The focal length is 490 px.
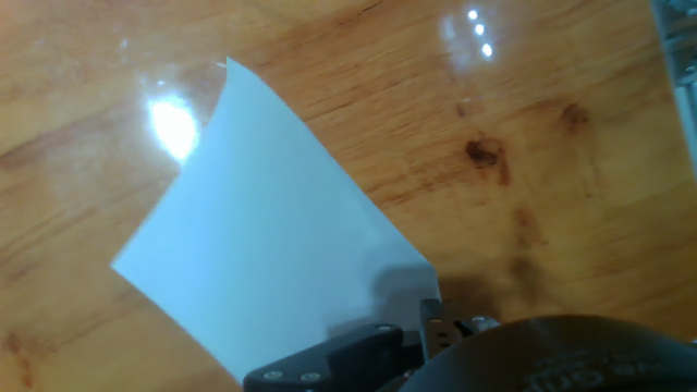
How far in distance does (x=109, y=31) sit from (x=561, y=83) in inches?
16.70

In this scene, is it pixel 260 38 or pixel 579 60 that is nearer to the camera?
pixel 260 38

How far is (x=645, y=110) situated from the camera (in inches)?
20.23

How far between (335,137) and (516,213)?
196 millimetres

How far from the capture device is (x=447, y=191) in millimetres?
479

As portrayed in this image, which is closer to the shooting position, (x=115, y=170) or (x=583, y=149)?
(x=115, y=170)

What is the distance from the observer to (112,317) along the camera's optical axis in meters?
0.430

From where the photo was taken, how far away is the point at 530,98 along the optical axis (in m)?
0.491

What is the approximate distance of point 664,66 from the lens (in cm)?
51.7

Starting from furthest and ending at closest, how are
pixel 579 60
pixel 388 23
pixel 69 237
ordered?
pixel 579 60 > pixel 388 23 > pixel 69 237

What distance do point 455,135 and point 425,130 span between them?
31 mm

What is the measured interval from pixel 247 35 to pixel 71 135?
173 mm

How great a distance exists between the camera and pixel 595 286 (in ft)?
1.670

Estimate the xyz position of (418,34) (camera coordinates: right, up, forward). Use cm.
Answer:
(6.0, 15.6, 46.9)

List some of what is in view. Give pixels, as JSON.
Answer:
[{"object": "paper", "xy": [261, 228]}]

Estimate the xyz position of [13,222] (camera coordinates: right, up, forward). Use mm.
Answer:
(-286, -21, 414)

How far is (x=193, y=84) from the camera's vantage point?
43.5cm

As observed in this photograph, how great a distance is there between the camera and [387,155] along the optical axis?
467mm
